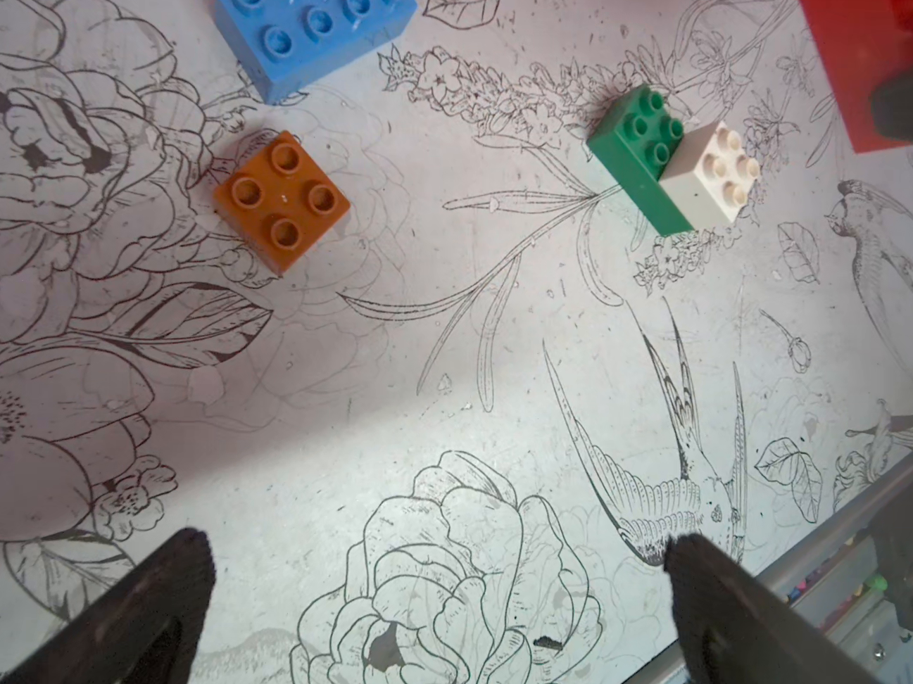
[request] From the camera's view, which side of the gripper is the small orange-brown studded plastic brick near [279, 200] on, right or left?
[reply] left
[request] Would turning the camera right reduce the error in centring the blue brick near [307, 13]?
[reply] no
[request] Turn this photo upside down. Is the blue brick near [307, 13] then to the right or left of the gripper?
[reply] right
